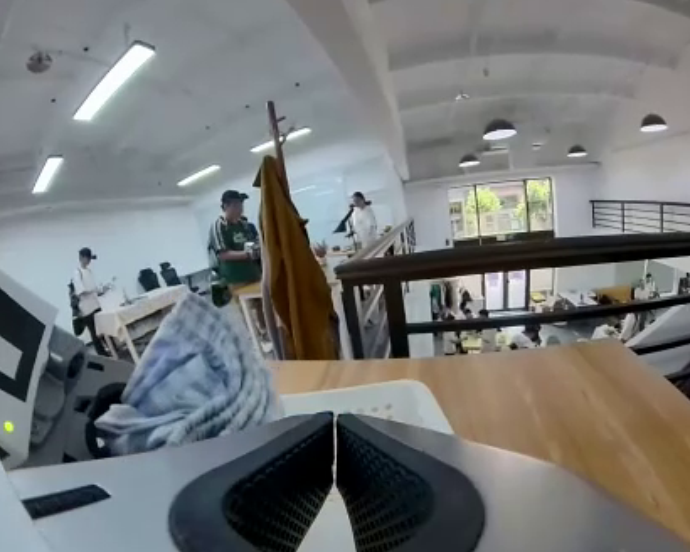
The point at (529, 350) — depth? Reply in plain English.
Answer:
From the viewpoint of this photo, the point at (529, 350) is 60.2 centimeters away.
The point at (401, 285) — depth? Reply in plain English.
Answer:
From the viewpoint of this photo, the point at (401, 285) is 76.7 centimeters away.
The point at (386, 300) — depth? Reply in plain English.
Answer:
From the viewpoint of this photo, the point at (386, 300) is 78.1 centimeters away.
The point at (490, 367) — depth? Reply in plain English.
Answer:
From the viewpoint of this photo, the point at (490, 367) is 57.5 centimeters away.
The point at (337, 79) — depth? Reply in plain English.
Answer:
From the viewpoint of this photo, the point at (337, 79) is 368.4 centimeters away.
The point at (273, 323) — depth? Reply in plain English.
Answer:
From the viewpoint of this photo, the point at (273, 323) is 113.1 centimeters away.
